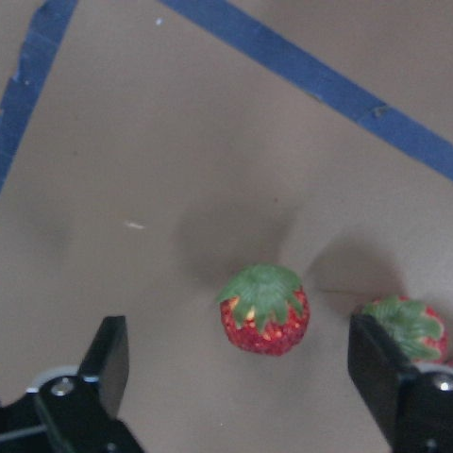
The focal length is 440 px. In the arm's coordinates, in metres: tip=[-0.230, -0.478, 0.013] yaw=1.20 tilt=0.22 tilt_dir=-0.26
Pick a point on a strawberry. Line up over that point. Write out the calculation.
Strawberry: pixel (264, 307)
Going straight down, the gripper lands at: (237, 332)
Offset right in the image: about 0.008 m
Offset up in the image: about 0.016 m
Image right, in the arm's axes = (cos(yaw), sin(yaw)) = (cos(1.20), sin(1.20)) = (0.362, 0.932)
Image up, in the arm's axes = (-sin(yaw), cos(yaw)) = (-0.932, 0.362)
Move = offset right * image right + offset up * image up = 0.008 * (0.362, 0.932) + 0.016 * (-0.932, 0.362) = (-0.012, 0.013) m
Goal = tip + move = (-0.230, -0.478) + (-0.012, 0.013) = (-0.242, -0.465) m
Distance to move = sqrt((-0.012)^2 + 0.013^2) = 0.018 m
Lined up already (within 0.02 m)? 0.018 < 0.02, so yes
